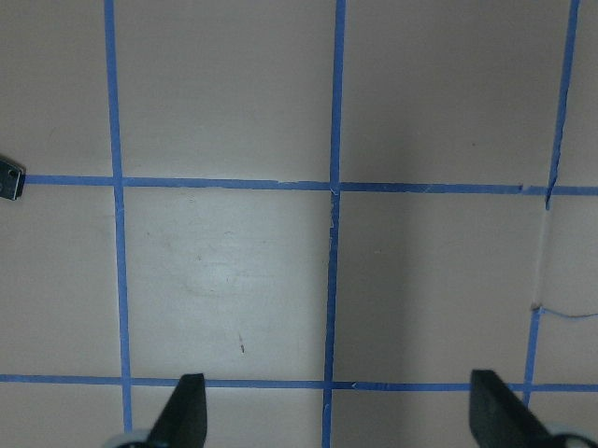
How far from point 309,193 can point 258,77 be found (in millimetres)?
136

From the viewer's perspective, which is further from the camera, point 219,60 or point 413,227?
point 413,227

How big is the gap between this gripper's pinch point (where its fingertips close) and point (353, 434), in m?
0.43

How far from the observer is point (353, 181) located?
0.48m

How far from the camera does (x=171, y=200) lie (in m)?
0.48

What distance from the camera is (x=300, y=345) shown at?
1.691 feet

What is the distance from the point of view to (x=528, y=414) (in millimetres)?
114

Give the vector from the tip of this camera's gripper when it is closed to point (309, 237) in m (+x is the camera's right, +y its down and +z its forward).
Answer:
(-0.003, -0.044, 0.333)

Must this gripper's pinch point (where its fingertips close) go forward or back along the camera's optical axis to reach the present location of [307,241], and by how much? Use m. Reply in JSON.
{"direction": "forward", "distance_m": 0.334}

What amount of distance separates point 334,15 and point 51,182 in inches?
14.05

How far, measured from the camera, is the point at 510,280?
1.652 ft

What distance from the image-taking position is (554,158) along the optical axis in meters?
0.48

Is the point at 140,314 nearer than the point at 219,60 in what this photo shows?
No

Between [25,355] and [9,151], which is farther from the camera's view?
[25,355]

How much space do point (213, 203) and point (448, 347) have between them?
0.33 m

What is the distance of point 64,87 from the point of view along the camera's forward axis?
463mm

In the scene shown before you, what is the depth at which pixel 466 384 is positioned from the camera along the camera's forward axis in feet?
1.73

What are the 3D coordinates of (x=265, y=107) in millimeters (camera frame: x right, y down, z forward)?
(-38, -128, 468)

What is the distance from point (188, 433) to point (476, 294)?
17.72 inches

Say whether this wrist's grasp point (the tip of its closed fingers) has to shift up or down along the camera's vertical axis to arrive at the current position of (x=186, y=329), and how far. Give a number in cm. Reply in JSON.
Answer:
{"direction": "down", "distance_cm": 6.4}

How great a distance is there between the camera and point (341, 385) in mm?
524

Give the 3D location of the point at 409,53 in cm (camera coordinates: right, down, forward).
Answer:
(11.5, -18.3, 45.9)

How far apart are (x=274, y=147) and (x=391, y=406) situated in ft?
1.12

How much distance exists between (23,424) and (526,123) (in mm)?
690

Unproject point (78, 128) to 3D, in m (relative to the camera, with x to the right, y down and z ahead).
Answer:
(-0.242, -0.106, 0.470)
